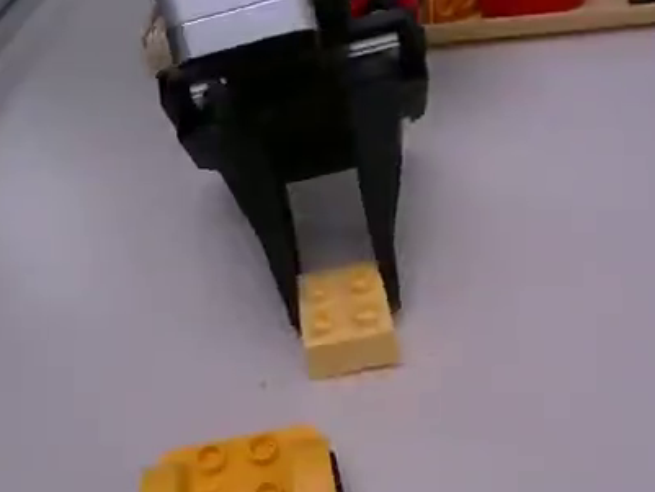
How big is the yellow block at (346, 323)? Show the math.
Actual size ~ 3.8 cm
Edges: (336, 271), (355, 370)
Apparent size = sqrt((355 - 336)**2 + (370 - 271)**2) = 101 px
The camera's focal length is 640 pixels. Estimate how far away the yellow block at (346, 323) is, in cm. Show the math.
Depth = focal length * actual size / apparent size = 640 * 3.8 / 101 = 24.1 cm
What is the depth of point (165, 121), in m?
0.369
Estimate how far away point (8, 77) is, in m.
0.432
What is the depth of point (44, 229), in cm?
31.6
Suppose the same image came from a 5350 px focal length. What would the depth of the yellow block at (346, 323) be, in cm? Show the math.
Depth = focal length * actual size / apparent size = 5350 * 3.8 / 101 = 201.3 cm
